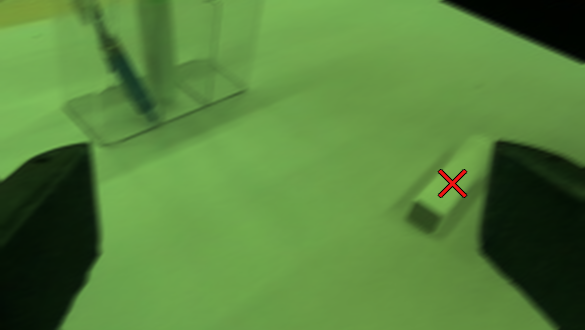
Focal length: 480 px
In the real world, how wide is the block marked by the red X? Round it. 2 centimeters
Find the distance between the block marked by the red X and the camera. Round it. 29 centimeters
